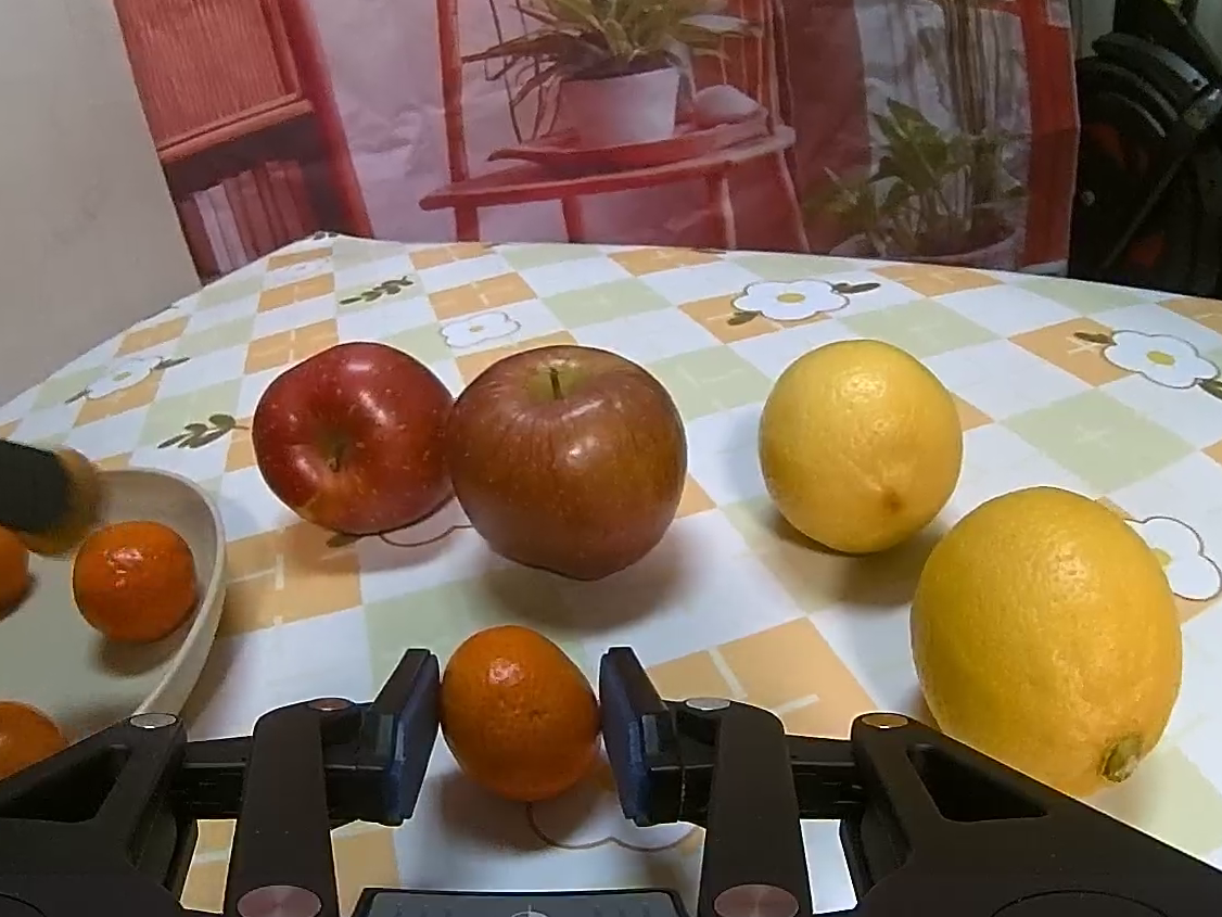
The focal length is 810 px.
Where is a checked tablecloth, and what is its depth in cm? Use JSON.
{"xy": [775, 665], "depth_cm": 18.6}
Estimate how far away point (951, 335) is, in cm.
31.0
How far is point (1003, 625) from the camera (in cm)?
12.2
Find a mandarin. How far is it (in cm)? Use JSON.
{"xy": [520, 714], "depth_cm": 14.0}
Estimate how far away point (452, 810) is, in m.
0.17
